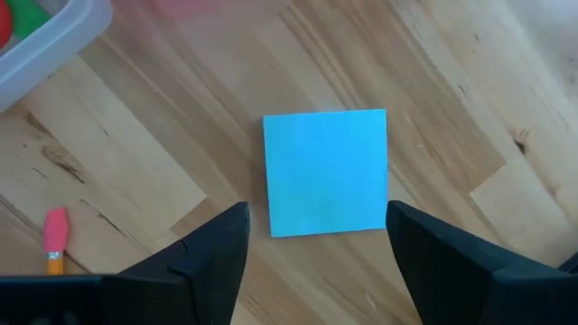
direct distance the point at [279, 163]–the light-blue square notepad at [326, 171] (inches) = 1.2
line length the point at [374, 288] to the point at [219, 78] (inches) = 7.0
larger camera distance the point at [219, 78] or the point at [243, 251] = point at [219, 78]
lens-to-point at [247, 292] distance (inches) = 7.9
range to the point at [359, 16] (inches) = 7.2
viewer distance to the point at [374, 288] (inches) = 8.2
